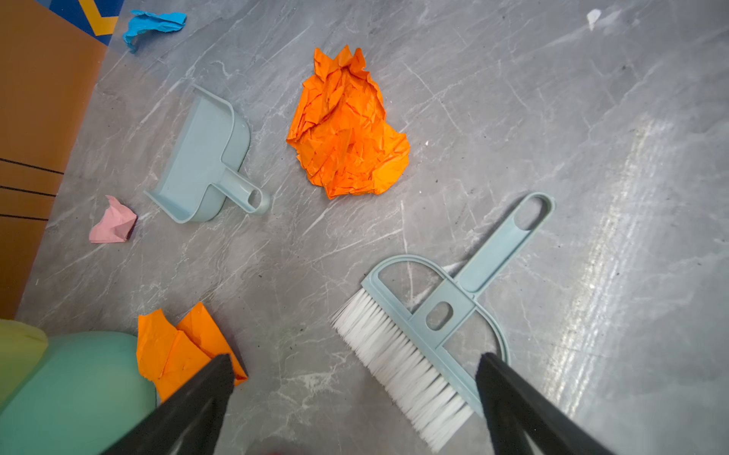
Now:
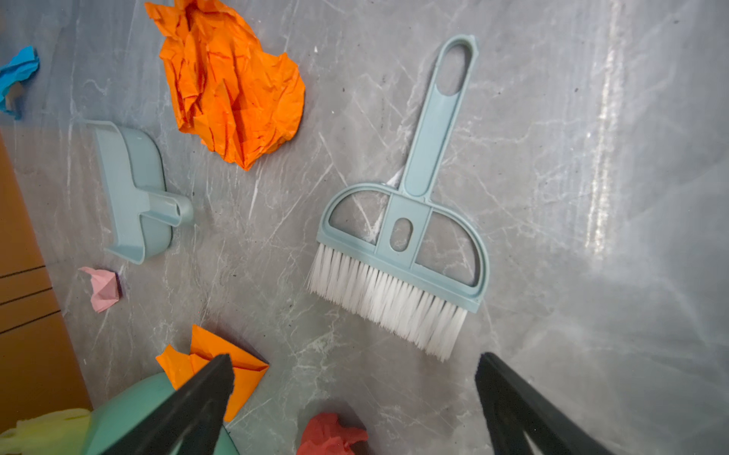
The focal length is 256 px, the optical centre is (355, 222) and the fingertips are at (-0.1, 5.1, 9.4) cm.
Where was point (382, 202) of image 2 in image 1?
[431, 281]
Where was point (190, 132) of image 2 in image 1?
[291, 144]
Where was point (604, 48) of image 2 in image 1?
[645, 255]
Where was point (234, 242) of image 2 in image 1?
[276, 247]
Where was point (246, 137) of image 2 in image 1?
[340, 174]
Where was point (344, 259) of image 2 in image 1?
[378, 311]
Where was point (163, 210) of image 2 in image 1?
[233, 190]
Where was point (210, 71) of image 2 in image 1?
[337, 114]
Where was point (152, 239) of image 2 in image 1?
[205, 208]
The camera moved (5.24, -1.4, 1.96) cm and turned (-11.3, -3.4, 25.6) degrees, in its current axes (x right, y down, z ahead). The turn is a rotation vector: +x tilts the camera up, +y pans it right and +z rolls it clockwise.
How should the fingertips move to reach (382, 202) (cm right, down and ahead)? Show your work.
Same point in image 1: (431, 281)
Lens distortion: small
Without the rotation = (431, 281) rotated by (11.3, 3.4, -25.6) degrees = (454, 190)
Disparity in x = 454 - 382 = 72 px
Pixels from centre = 454 - 355 = 99 px
Depth = (focal length × move right - pixels from centre × move ahead) / disparity = (256 × 5.24 - 99 × 1.96) / 72 = (1341.44 - 194.04) / 72 = 1147.4 / 72 = 15.9 cm
Right of the camera ≈ 1.6 cm
Down from the camera ≈ -1.1 cm
Offset = (right, down, depth) - fingertips = (1.6, -1.1, 15.9) - (-0.1, 5.1, 9.4) = (1.7, -6.2, 6.5) cm
Between the fingers? no
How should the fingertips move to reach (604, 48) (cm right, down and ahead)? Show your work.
Same point in image 1: (645, 255)
Lens distortion: small
Without the rotation = (645, 255) rotated by (11.3, 3.4, -25.6) degrees = (669, 58)
Disparity in x = 669 - 604 = 65 px
Pixels from centre = 669 - 355 = 314 px
Depth = (focal length × move right - pixels from centre × move ahead) / disparity = (256 × 5.24 - 314 × 1.96) / 65 = (1341.44 - 615.44) / 65 = 726 / 65 = 11.2 cm
Right of the camera ≈ 10.9 cm
Down from the camera ≈ -7.1 cm
Offset = (right, down, depth) - fingertips = (10.9, -7.1, 11.2) - (-0.1, 5.1, 9.4) = (11.0, -12.2, 1.8) cm
Between the fingers? no
